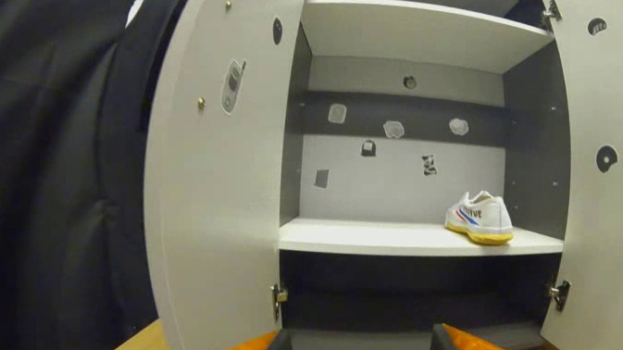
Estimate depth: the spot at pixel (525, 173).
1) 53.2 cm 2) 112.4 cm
1
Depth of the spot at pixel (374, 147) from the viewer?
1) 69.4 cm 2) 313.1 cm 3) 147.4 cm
1
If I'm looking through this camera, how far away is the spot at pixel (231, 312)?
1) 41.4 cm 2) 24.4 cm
2
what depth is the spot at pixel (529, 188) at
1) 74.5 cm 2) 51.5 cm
2
